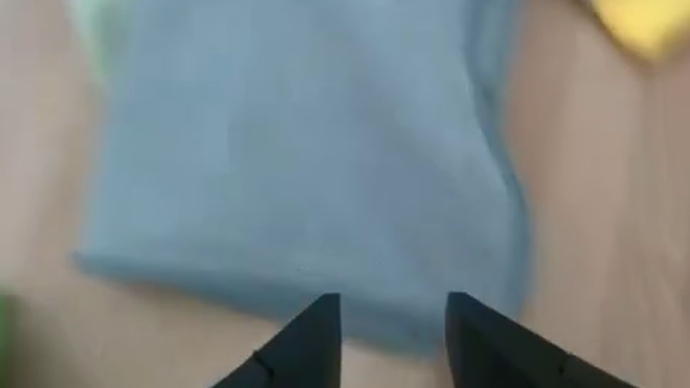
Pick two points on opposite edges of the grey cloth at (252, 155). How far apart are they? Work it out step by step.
Physical size ≈ 15.2 cm
Endpoints: (99, 155), (504, 155)
Size in the image = 504 - 99 = 405 px
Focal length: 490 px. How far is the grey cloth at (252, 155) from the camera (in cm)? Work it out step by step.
Depth = focal length · physical size / size in the image = 490 · 15.2 / 405 = 18.4 cm
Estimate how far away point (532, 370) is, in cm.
6.9
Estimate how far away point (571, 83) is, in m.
0.18
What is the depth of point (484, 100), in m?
0.18
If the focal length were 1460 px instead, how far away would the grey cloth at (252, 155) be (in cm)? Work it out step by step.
Depth = focal length · physical size / size in the image = 1460 · 15.2 / 405 = 54.8 cm
